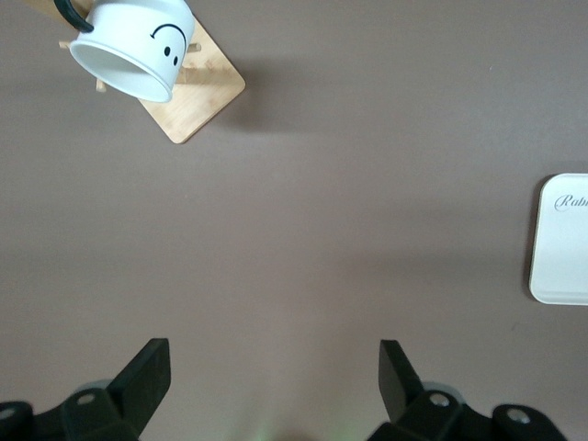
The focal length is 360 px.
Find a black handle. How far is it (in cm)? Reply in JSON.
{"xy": [68, 16], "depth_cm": 29.9}
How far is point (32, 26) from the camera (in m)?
0.603
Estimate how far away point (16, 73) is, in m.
0.619
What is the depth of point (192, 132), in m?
0.605
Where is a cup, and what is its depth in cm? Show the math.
Location: (131, 43)
Edges: (71, 50), (186, 50)
Size in the image = 186 - 71 = 115 px
Physical size ≈ 10.3 cm
Depth = focal length * physical size / size in the image = 360 * 10.3 / 115 = 32.2 cm
